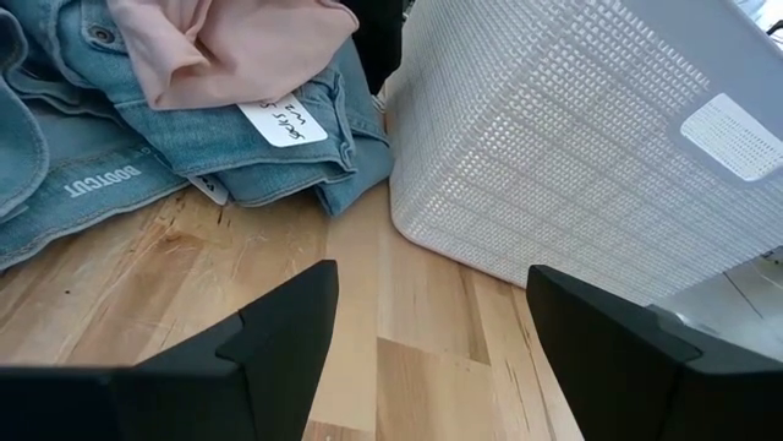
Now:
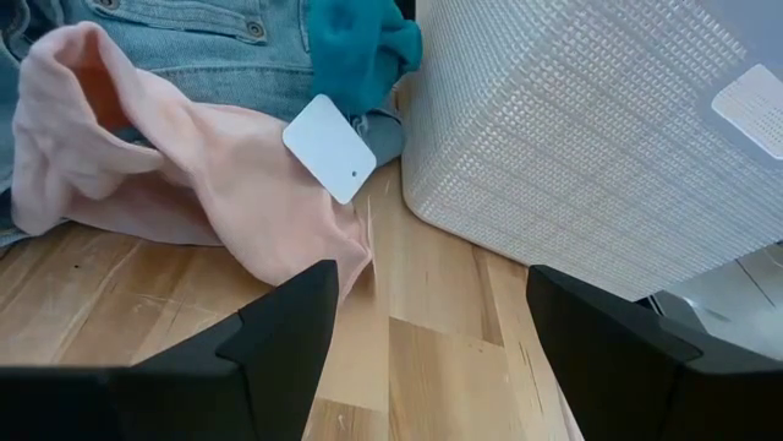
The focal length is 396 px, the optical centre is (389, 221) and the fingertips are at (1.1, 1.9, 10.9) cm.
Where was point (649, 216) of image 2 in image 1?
[629, 235]
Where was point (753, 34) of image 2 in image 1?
[713, 67]
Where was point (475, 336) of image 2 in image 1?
[462, 355]
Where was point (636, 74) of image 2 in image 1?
[609, 102]
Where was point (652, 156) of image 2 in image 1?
[629, 178]
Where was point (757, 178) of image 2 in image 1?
[729, 198]
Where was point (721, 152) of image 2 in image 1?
[693, 174]
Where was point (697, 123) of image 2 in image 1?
[669, 147]
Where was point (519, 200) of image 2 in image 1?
[503, 220]
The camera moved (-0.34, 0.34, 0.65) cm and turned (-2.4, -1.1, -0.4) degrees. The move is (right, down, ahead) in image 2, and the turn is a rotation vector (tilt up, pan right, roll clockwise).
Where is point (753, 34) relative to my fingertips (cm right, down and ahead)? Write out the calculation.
Match in image 1: (713, 67)
Lens distortion: small
Corrected for the turn = (713, 67) rotated by (2.4, 1.1, 0.4) degrees = (733, 47)
Shift in x = 733 − 753 = -20 px
Pixels from centre = 733 − 389 = 344 px
Depth = (focal length × move right − pixels from centre × move ahead) ÷ shift = (396 × (-0.34) − 344 × 0.65) ÷ (-20) = (-134.64 − 223.6) ÷ (-20) = -358.24 ÷ (-20) = 17.9 cm
Right of the camera ≈ 16.6 cm
Down from the camera ≈ -8.5 cm
From the fingertips = (right, down, depth) − fingertips = (16.6, -8.5, 17.9) − (1.1, 1.9, 10.9) = (15.5, -10.4, 7.0) cm
Between the fingers? no
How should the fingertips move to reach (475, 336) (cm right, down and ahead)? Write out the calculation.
Match in image 1: (462, 355)
Lens distortion: small
Corrected for the turn = (462, 355) rotated by (2.4, 1.1, 0.4) degrees = (468, 338)
Shift in x = 468 − 475 = -7 px, too small to triangulate
Depth ≈ 25.5 cm
Right of the camera = (x − centre x) × depth ÷ focal length = (475 − 389) × 25.5 ÷ 396 = 5.5 cm
Down from the camera = (y − centre y) × depth ÷ focal length = (336 − 221) × 25.5 ÷ 396 = 7.4 cm
From the fingertips = (right, down, depth) − fingertips = (5.5, 7.4, 25.5) − (1.1, 1.9, 10.9) = (4.4, 5.5, 14.6) cm
Between the fingers? no
